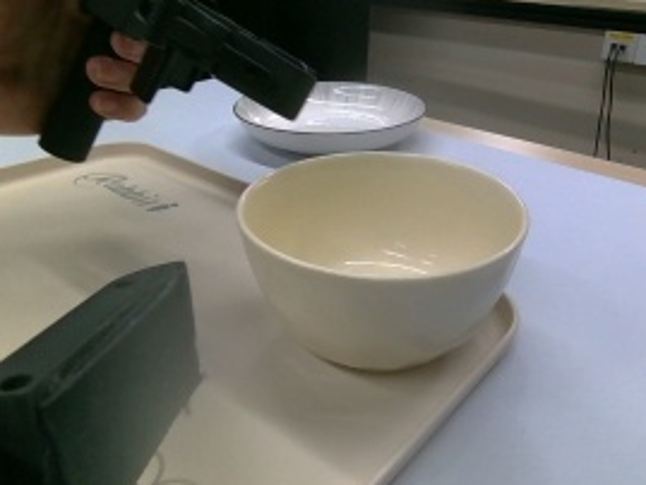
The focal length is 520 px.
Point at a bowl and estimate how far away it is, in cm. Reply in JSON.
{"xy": [383, 250], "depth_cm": 29.4}
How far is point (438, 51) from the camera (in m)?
1.732
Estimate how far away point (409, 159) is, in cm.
26.9
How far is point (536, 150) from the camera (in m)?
0.540
